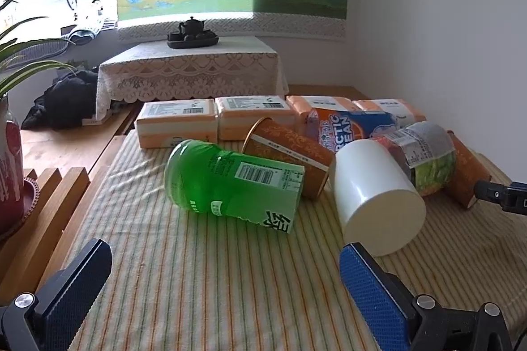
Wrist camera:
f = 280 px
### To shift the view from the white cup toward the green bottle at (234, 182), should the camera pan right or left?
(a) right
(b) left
b

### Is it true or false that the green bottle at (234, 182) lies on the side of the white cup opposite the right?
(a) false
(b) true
b

